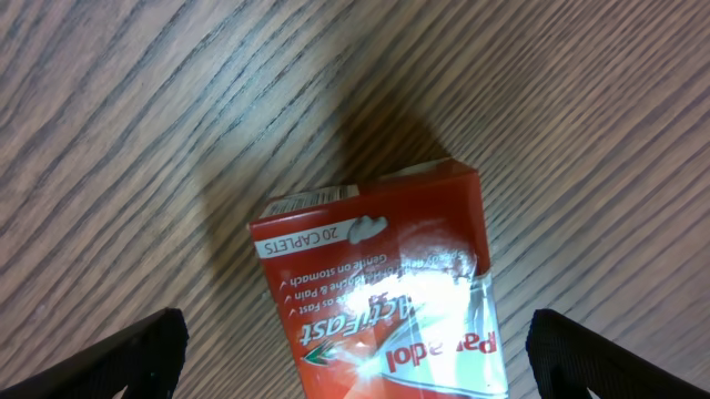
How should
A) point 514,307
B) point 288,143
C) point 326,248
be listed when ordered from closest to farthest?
point 326,248
point 288,143
point 514,307

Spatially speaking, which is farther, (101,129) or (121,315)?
(121,315)

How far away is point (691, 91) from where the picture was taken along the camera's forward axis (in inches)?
5.21

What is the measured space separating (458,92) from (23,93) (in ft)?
0.482

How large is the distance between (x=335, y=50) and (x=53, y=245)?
12.7 centimetres

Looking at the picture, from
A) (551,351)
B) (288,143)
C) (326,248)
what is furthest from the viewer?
(288,143)

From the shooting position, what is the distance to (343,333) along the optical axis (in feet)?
0.384

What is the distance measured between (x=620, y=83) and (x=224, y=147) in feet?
0.477

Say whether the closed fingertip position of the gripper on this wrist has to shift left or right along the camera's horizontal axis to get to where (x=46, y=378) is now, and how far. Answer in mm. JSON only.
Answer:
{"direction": "left", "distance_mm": 52}

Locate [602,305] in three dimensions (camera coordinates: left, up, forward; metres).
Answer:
(-0.111, -0.048, 0.158)

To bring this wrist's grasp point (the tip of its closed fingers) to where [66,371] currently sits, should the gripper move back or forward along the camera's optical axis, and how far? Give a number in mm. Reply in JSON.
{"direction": "back", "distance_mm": 32}

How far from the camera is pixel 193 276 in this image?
141 mm

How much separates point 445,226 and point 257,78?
0.079m

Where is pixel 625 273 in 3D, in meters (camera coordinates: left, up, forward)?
(-0.118, -0.033, 0.154)

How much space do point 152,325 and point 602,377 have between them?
94 millimetres

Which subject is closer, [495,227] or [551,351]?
[551,351]

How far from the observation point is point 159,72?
119 mm

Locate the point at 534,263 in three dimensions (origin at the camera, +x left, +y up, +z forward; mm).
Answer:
(-76, -27, 150)

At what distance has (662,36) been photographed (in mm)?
126

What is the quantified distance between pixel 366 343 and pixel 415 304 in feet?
0.069

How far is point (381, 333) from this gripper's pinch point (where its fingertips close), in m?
0.027

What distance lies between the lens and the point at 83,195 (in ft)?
0.424

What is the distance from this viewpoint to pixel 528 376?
0.550 ft

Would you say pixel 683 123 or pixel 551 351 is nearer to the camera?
pixel 551 351

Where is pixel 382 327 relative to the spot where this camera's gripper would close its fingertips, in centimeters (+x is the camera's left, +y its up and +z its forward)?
(-1.0, -0.8, 2.3)

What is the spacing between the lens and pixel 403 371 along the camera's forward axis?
124 mm

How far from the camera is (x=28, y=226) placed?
131 millimetres
